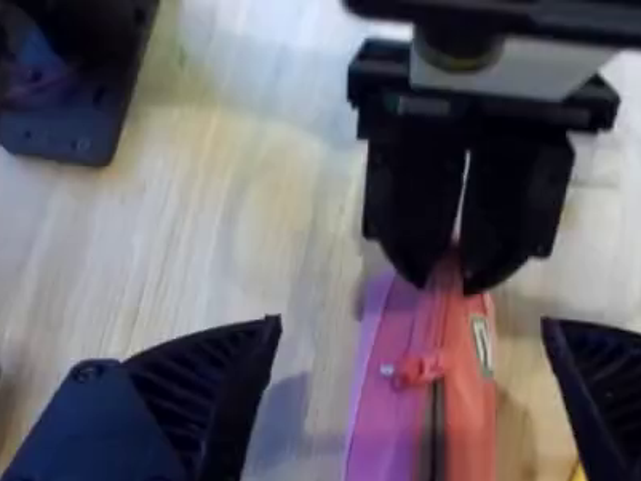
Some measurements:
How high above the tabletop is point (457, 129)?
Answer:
16.4 centimetres
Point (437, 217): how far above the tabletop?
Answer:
12.8 centimetres
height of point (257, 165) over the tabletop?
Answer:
0.0 centimetres
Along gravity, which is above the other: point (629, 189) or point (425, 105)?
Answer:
Point (425, 105)
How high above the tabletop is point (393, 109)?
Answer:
16.6 centimetres
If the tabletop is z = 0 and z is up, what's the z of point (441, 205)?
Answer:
13.3 centimetres
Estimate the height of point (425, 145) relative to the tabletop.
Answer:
15.7 centimetres
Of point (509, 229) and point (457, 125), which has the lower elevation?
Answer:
Point (509, 229)
